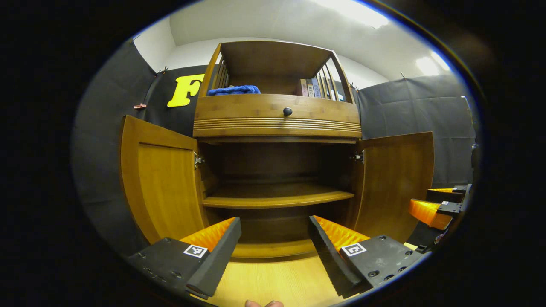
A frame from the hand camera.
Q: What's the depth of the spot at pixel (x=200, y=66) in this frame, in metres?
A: Somewhere near 0.261 metres.
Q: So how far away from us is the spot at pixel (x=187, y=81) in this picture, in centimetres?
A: About 25.8 centimetres.
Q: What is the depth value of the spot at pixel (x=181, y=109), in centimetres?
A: The camera is 25.9 centimetres from the spot at pixel (x=181, y=109).
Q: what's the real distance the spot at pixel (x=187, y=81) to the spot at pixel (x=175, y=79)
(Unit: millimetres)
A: Best guess: 49 millimetres.
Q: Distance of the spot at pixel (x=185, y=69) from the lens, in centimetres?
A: Its depth is about 25.3 centimetres.
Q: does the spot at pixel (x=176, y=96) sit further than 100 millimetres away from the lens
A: Yes
